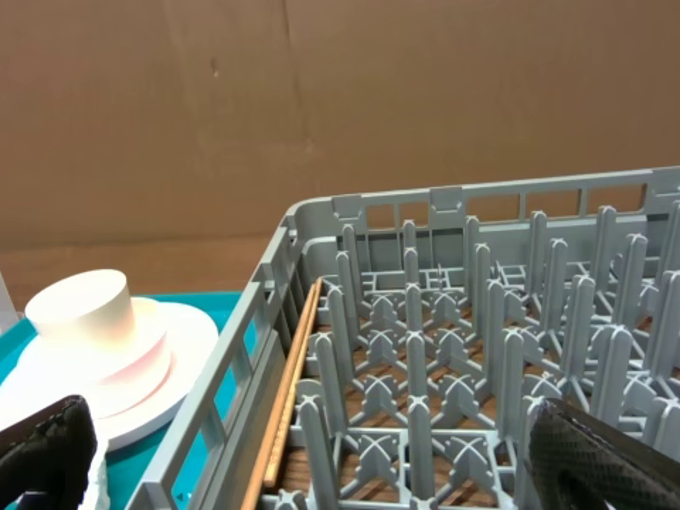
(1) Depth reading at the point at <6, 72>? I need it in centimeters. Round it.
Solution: 60 cm
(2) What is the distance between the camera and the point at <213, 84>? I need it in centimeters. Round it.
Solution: 57 cm
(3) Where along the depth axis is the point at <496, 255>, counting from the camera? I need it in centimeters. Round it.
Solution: 46 cm
